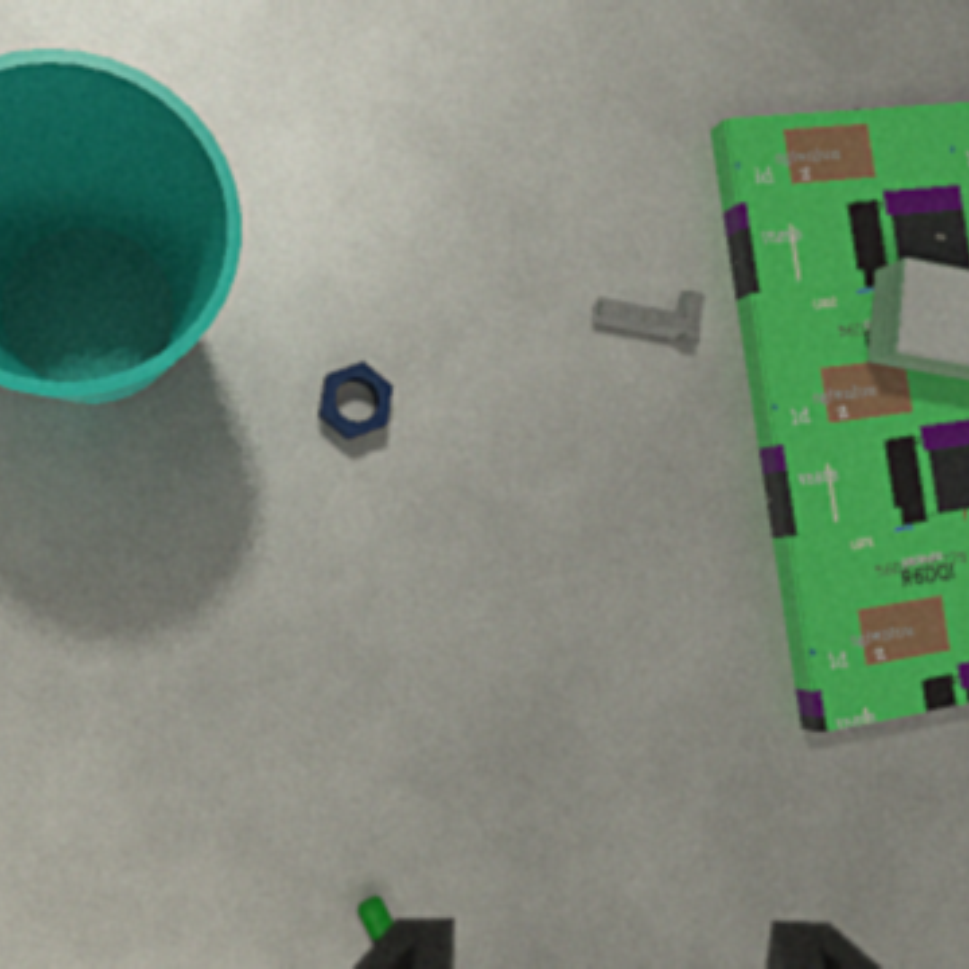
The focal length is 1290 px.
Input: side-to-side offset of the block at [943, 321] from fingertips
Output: 12.6 cm right
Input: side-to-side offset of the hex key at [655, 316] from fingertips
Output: 4.0 cm right
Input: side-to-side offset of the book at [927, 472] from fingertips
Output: 12.7 cm right
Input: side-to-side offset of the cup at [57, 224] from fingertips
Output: 12.8 cm left
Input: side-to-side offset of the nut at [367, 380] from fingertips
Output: 4.5 cm left
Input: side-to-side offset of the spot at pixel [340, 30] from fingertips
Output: 5.5 cm left
